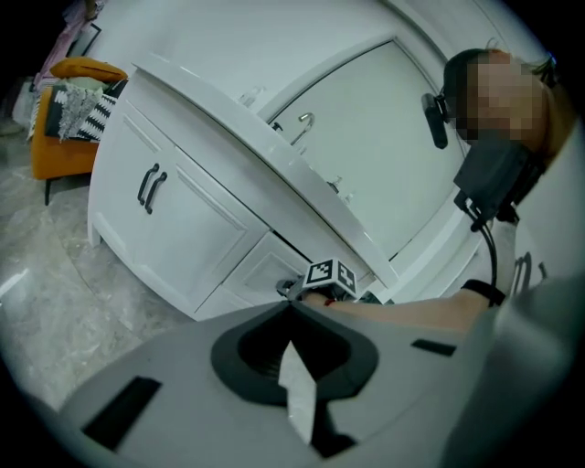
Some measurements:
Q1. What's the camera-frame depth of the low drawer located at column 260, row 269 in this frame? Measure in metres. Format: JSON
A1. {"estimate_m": 0.339}

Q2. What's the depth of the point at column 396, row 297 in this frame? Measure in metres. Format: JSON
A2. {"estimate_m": 1.402}

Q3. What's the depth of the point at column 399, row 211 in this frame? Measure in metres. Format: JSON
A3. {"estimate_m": 1.018}

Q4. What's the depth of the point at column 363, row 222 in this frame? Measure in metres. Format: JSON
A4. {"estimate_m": 1.041}

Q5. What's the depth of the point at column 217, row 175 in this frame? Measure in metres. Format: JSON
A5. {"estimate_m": 0.252}

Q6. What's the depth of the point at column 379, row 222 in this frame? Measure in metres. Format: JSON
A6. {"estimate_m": 1.050}

